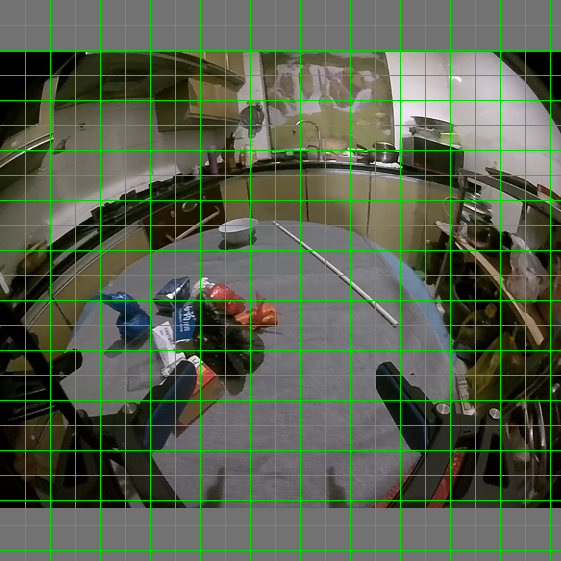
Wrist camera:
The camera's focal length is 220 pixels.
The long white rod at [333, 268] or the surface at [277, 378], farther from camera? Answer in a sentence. The long white rod at [333, 268], it's more distant.
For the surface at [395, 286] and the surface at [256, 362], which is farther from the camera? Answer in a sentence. The farther one is the surface at [395, 286].
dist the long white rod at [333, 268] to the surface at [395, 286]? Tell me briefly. About 143 millimetres apart.
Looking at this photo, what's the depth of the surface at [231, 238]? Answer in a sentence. Its depth is about 588 millimetres.
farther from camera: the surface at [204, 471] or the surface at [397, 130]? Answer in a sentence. The more distant is the surface at [397, 130].
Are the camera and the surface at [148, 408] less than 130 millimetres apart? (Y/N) Y.
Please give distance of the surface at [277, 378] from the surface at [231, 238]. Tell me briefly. Just about 443 millimetres.
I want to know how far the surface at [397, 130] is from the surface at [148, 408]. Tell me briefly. approx 2160 millimetres
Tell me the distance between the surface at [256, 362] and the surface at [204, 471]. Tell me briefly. About 160 millimetres apart.
